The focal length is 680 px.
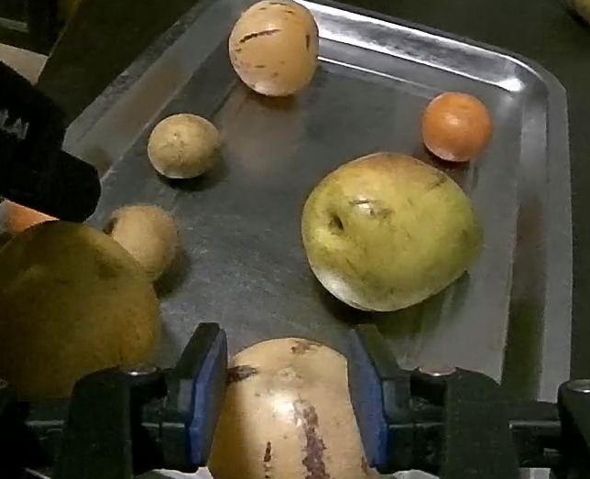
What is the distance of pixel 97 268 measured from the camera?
0.173 m

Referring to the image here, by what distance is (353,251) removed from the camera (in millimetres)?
207

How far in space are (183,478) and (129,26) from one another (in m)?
0.263

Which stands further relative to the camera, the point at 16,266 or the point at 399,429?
the point at 16,266

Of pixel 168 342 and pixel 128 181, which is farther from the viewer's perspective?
pixel 128 181

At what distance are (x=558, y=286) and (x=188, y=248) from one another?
13.7 centimetres

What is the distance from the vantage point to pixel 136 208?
227mm

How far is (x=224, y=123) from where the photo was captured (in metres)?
0.307

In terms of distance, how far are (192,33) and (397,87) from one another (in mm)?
109

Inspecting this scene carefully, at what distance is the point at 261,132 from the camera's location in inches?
12.04

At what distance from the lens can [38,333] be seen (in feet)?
0.517

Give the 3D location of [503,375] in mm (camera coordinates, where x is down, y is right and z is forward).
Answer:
(47, 71, 225)

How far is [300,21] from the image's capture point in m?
0.302

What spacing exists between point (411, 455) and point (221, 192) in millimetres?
185

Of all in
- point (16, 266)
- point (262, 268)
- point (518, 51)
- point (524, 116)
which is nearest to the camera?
point (16, 266)

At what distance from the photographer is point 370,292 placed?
21.4 cm

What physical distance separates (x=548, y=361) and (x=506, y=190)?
10.5 cm

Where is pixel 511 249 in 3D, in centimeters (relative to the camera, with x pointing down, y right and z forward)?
(0.5, 8.9, 27.2)

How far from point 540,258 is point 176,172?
5.72 inches

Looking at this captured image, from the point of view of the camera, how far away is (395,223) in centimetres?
20.3

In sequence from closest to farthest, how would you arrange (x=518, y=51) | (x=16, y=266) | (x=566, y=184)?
(x=16, y=266) → (x=566, y=184) → (x=518, y=51)

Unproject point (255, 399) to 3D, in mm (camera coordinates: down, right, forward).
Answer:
(38, -9, 161)

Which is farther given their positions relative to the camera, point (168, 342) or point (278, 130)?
point (278, 130)
